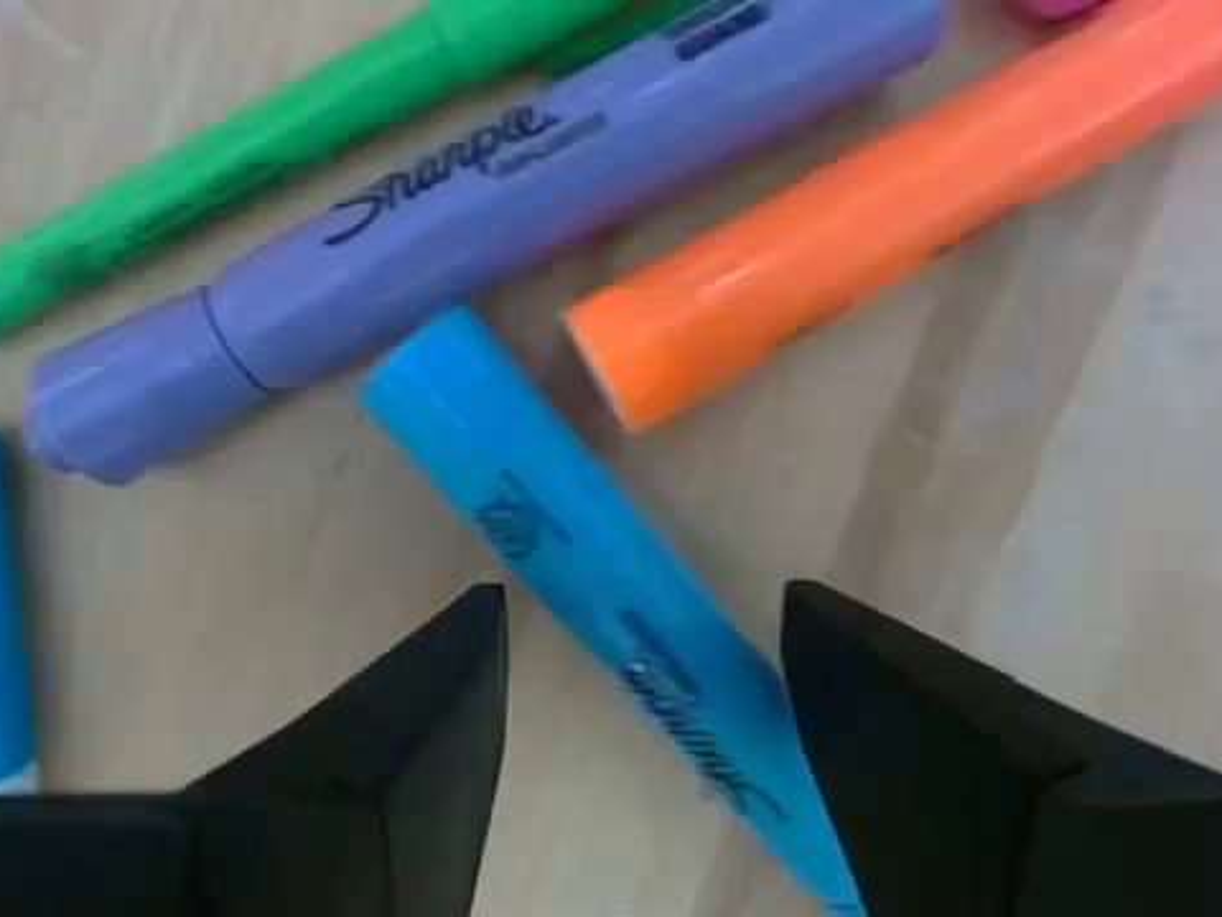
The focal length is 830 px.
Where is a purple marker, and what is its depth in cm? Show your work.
Position in the image: (500, 217)
Edges: (447, 144), (516, 274)
Size in pixels = sqrt((516 - 447)**2 + (274 - 144)**2) = 147 px
Actual size ~ 1.7 cm
Distance = focal length * actual size / size in pixels = 830 * 1.7 / 147 = 9.6 cm
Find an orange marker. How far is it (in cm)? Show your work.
Position in the image: (935, 177)
Edges: (932, 107), (995, 218)
Size in pixels = sqrt((995 - 932)**2 + (218 - 107)**2) = 128 px
Actual size ~ 1.5 cm
Distance = focal length * actual size / size in pixels = 830 * 1.5 / 128 = 9.7 cm
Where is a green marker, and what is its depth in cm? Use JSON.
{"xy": [248, 156], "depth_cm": 10.1}
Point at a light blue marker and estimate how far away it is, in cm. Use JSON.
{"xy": [591, 599], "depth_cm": 9.7}
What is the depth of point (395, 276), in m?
0.10
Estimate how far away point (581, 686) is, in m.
0.12
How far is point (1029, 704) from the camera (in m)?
0.07
